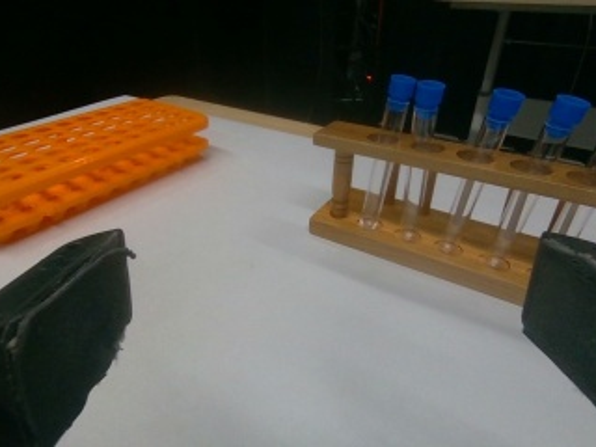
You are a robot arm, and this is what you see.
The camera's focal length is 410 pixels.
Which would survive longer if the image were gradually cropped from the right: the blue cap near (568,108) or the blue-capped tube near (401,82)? The blue-capped tube.
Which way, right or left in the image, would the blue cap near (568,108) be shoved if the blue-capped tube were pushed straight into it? Right.
